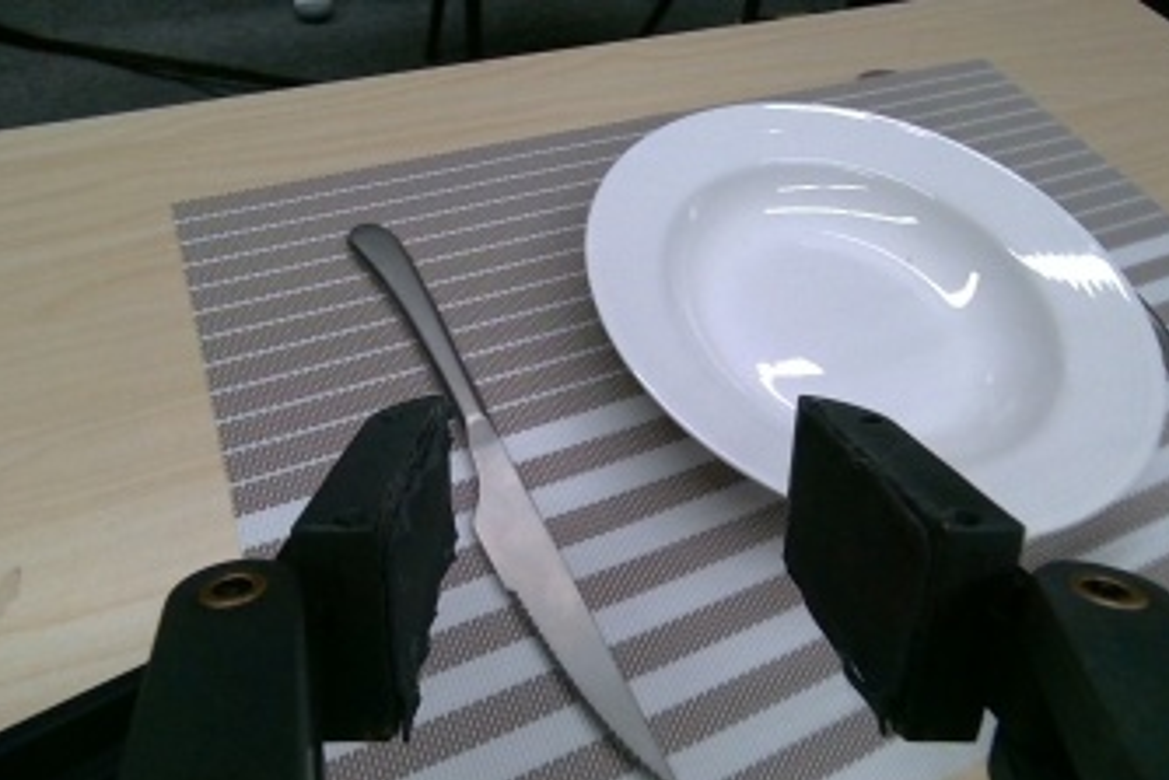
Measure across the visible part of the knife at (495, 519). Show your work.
Real size ≈ 2.0 cm
Edge pixels: (472, 531), (528, 502)
Size in the image = sqrt((528 - 472)^2 + (531 - 502)^2) = 63 px
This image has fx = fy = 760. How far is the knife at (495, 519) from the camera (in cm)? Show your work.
Distance from the camera = focal length * real size / size in the image = 760 * 2.0 / 63 = 24.1 cm
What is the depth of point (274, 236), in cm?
30.3
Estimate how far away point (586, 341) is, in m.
0.289
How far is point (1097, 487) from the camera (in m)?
0.234
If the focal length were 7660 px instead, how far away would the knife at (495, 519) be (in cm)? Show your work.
Distance from the camera = focal length * real size / size in the image = 7660 * 2.0 / 63 = 243.2 cm
